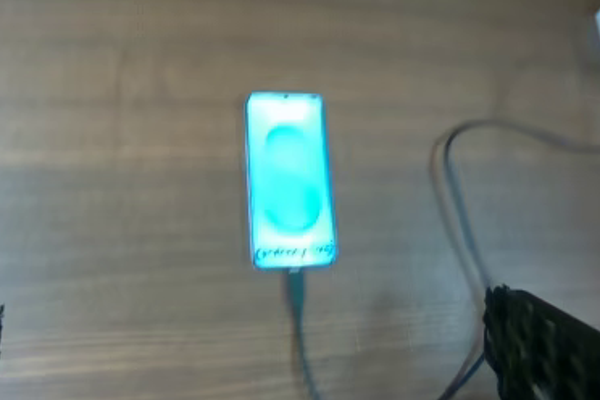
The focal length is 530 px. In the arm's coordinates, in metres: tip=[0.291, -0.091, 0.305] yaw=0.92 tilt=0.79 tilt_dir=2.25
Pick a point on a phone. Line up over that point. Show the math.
Phone: pixel (292, 231)
Where the gripper would land: (149, 293)
Offset right in the picture ≈ 0.113 m
Offset up in the picture ≈ 0.050 m
Picture right, in the arm's axes = (cos(yaw), sin(yaw)) = (cos(0.92), sin(0.92)) = (0.606, 0.796)
Picture up, in the arm's axes = (-sin(yaw), cos(yaw)) = (-0.796, 0.606)
Move = offset right × picture right + offset up × picture up = 0.113 × (0.606, 0.796) + 0.050 × (-0.796, 0.606) = (0.029, 0.120) m
Goal = tip + move = (0.291, -0.091) + (0.029, 0.120) = (0.320, 0.029) m
Distance to move = √(0.029² + 0.120²) = 0.123 m
Lined up to begin with (within 0.02 m)? 0.123 ≥ 0.02, so no
